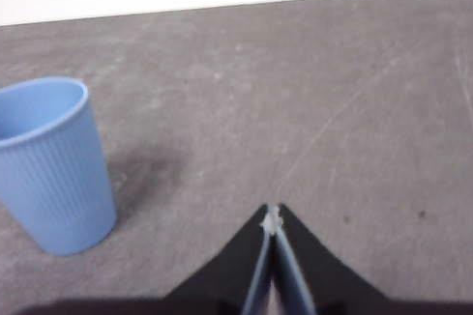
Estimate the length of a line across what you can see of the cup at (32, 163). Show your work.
Physical span ≈ 12.0 cm
Edges: (13, 85), (56, 254)
Span in the image = √((56 − 13)² + (254 − 85)²) = 174 px
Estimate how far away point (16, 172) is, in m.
0.254
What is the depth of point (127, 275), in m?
0.287
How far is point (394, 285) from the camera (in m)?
0.259
